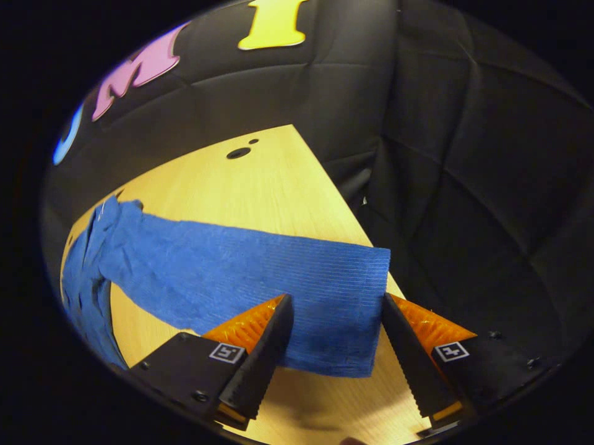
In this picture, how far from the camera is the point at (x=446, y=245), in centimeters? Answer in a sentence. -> In camera coordinates, the point at (x=446, y=245) has a depth of 43.6 cm.
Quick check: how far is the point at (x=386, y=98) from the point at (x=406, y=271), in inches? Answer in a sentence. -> Measured in 3D, the distance from the point at (x=386, y=98) to the point at (x=406, y=271) is 28.5 in.
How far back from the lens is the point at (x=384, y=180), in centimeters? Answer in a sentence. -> From where the picture was taken, the point at (x=384, y=180) is about 65.6 cm away.
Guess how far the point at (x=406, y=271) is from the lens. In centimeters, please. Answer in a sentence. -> The point at (x=406, y=271) is at a depth of 67.0 cm.
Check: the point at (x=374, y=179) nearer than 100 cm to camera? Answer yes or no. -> yes
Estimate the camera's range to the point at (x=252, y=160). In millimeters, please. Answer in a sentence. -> The camera is separated from the point at (x=252, y=160) by 333 mm.
